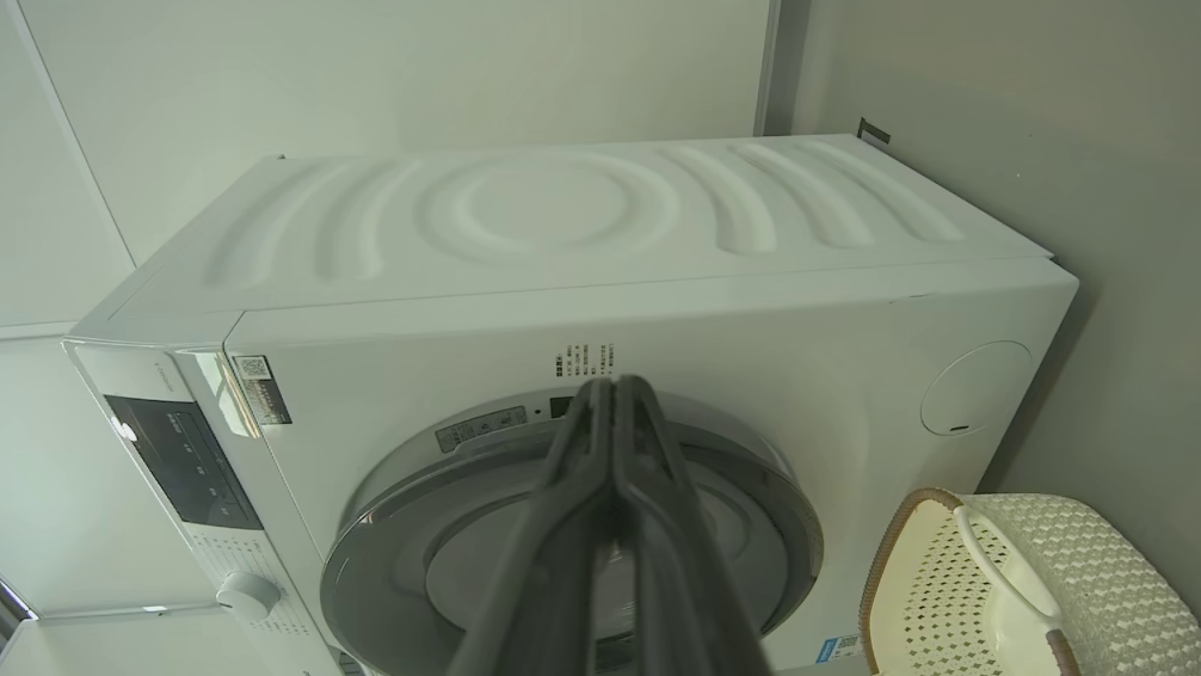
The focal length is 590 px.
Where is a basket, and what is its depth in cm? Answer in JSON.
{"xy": [1123, 608], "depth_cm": 41.8}
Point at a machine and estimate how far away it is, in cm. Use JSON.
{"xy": [695, 356], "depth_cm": 46.1}
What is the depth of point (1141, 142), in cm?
44.2
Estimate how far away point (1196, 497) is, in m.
0.417
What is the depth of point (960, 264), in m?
0.508
